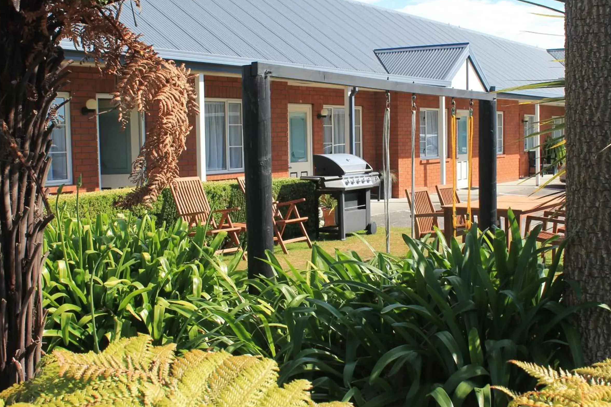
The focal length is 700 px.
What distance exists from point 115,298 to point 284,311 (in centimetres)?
116

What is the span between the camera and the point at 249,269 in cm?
448

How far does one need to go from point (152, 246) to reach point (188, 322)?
121 centimetres

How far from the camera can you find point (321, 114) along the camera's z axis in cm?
1734

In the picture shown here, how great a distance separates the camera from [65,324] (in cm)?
408

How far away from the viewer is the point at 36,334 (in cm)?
269

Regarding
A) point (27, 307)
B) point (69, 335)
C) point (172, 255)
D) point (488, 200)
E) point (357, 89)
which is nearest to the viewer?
point (27, 307)

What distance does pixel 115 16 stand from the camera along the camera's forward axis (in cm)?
287

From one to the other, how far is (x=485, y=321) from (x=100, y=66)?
2.22 meters

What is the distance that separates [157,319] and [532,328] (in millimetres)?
2111

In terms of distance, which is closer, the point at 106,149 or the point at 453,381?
the point at 453,381

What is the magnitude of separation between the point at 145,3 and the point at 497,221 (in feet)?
28.0

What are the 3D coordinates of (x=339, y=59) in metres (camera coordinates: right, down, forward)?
(0.79, -3.37, 16.38)

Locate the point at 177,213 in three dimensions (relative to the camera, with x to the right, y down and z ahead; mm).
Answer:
(-1899, 148, 10541)

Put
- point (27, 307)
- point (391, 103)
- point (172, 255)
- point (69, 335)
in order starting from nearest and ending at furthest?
point (27, 307), point (69, 335), point (172, 255), point (391, 103)

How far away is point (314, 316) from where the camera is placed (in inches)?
145

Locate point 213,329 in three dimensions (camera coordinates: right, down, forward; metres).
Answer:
(-0.50, 0.69, 3.88)

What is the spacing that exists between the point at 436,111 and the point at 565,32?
18.2 metres

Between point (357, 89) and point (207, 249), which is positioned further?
point (357, 89)

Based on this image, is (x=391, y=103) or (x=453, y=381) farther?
(x=391, y=103)

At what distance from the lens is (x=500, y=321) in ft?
11.5

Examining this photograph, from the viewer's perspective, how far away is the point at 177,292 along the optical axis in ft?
15.1

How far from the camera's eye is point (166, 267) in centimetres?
471
